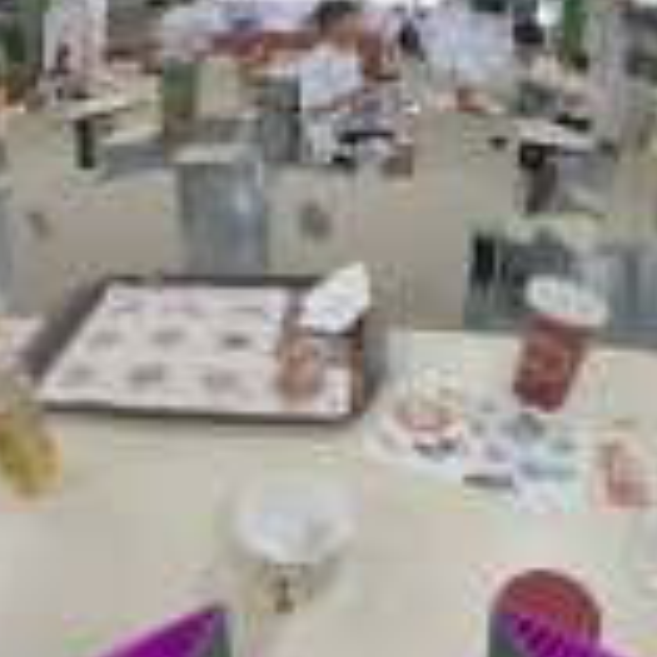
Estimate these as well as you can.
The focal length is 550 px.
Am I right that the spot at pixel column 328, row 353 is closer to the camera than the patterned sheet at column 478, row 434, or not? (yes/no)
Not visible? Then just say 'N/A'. no
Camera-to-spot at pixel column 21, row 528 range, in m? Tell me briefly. Looks like 0.399 metres.
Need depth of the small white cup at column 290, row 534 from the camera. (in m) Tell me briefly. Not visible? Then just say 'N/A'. 0.402 metres from the camera.
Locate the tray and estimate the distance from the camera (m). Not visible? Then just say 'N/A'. column 197, row 347, 0.626 metres
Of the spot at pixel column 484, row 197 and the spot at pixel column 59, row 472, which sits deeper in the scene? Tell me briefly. The spot at pixel column 484, row 197.
